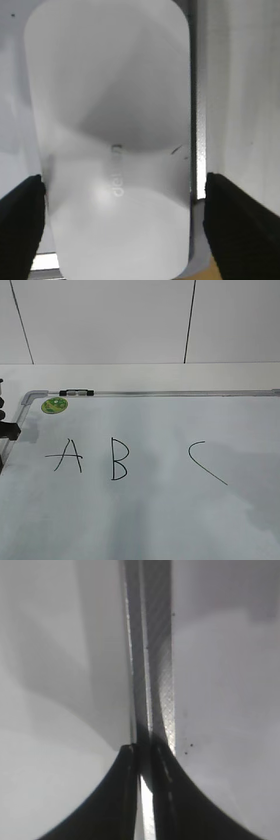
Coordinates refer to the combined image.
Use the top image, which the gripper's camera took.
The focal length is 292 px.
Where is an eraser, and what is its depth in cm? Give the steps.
Position in the image: (110, 136)
Endpoints: (39, 143), (187, 141)
Span in the image = sqrt((187 - 39)^2 + (143 - 141)^2) = 148 px
Real span: about 5.8 cm
Distance from the camera = focal length * real span / span in the image = 292 * 5.8 / 148 = 11.4 cm
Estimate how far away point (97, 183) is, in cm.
11.8
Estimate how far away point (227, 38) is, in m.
0.142
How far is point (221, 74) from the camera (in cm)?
14.7
